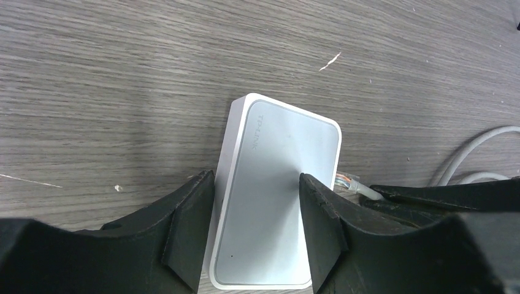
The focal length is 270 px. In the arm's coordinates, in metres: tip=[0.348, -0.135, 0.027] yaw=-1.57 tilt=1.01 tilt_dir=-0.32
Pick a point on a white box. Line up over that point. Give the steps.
White box: at (282, 141)
Where the gripper would land: (255, 180)
Error right in the image ≈ 0.009 m
Error up in the image ≈ 0.021 m
Image right, in the arm's axes = (cos(yaw), sin(yaw)) = (cos(-1.57), sin(-1.57)) = (0.001, -1.000)
Image up, in the arm's axes = (-sin(yaw), cos(yaw)) = (1.000, 0.001)
Move = error right × image right + error up × image up = 0.009 × (0.001, -1.000) + 0.021 × (1.000, 0.001) = (0.021, -0.009) m
New position = tip + move = (0.348, -0.135) + (0.021, -0.009) = (0.369, -0.144) m
Distance to move = √(0.021² + (-0.009)²) = 0.023 m
Lined up before the move (within 0.02 m)? 0.023 ≥ 0.02, so no
